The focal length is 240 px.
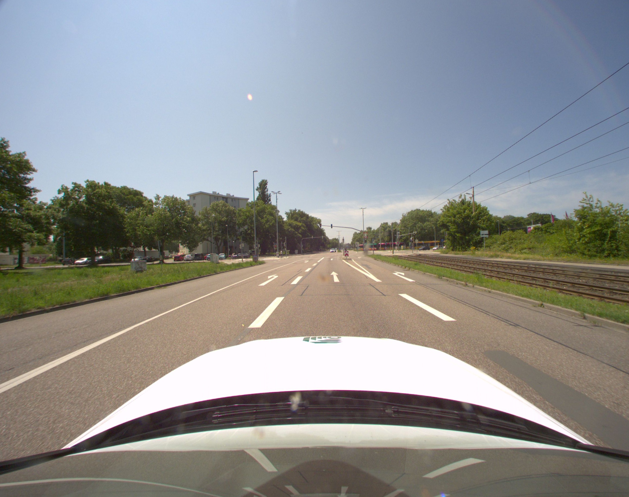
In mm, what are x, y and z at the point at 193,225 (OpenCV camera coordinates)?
(-21181, -3539, 39634)

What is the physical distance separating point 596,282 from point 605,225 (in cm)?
1524

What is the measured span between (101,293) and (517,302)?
1429 cm

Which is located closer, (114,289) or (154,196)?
(114,289)

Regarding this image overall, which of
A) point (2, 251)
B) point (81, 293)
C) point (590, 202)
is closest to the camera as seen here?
point (81, 293)

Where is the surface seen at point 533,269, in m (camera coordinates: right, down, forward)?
(12.83, 1.33, 14.06)

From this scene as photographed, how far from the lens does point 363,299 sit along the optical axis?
6997mm

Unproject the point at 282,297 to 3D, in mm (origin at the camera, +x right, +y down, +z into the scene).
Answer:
(-1194, 1613, 7677)

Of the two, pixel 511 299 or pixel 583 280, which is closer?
pixel 511 299

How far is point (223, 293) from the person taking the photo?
9145mm

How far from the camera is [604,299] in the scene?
6.90 meters

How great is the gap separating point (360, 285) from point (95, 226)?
4417 cm

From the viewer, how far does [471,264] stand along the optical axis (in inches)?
787

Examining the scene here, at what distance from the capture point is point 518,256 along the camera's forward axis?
2709 cm

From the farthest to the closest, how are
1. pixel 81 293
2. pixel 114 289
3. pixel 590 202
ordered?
pixel 590 202, pixel 114 289, pixel 81 293

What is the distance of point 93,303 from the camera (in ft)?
28.4

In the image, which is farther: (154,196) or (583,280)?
(154,196)

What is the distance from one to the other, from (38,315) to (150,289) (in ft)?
14.4

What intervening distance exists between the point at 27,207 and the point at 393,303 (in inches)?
2183

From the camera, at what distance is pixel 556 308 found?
221 inches

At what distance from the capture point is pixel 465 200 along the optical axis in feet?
139

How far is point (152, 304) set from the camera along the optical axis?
760cm

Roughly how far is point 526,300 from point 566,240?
2514 cm
